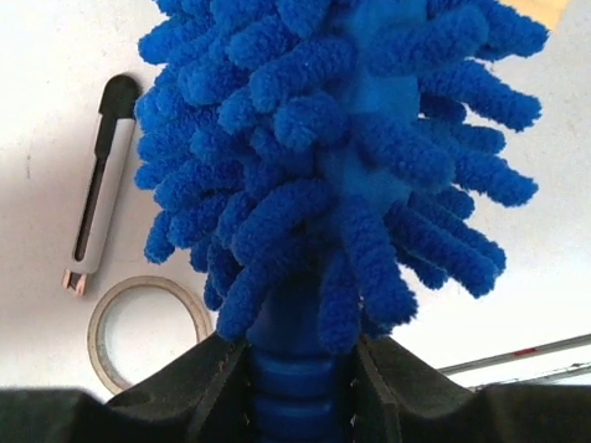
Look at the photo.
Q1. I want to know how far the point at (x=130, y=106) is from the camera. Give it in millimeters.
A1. 360 millimeters

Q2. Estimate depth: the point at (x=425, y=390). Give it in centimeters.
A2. 8 centimeters

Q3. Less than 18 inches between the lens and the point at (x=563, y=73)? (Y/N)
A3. Y

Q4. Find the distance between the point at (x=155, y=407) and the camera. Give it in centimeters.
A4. 7 centimeters

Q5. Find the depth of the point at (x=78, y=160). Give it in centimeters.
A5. 38 centimeters

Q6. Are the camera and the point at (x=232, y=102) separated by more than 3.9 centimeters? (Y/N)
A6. Y

